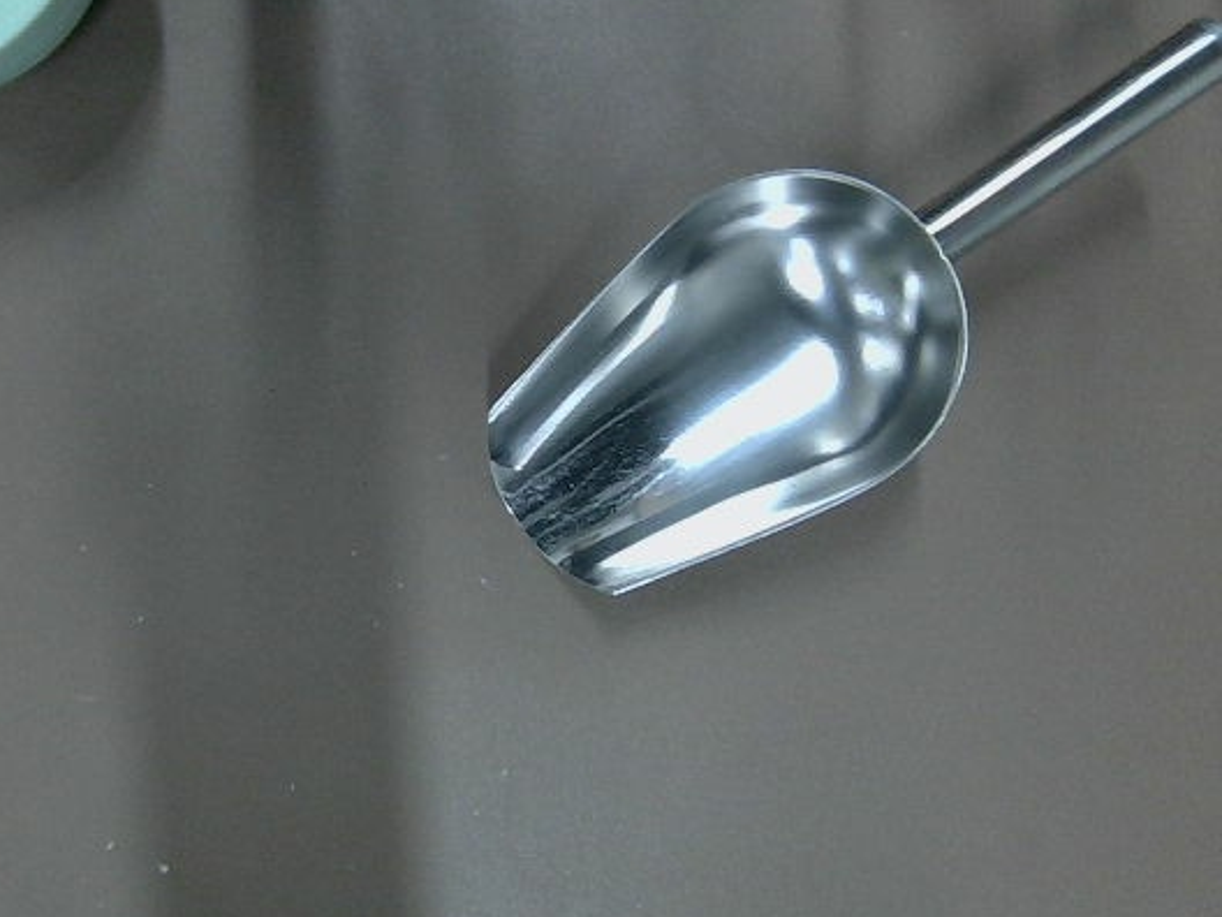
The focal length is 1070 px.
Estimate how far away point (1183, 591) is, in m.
0.335
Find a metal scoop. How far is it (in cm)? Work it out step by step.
Position in the image: (737, 383)
Opposite edges: (816, 171), (941, 422)
Size in pixels = sqrt((941 - 816)**2 + (422 - 171)**2) = 280 px
True size ~ 8.0 cm
Depth = focal length * true size / size in pixels = 1070 * 8.0 / 280 = 30.6 cm
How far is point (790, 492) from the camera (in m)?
0.314
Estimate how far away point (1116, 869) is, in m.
0.335
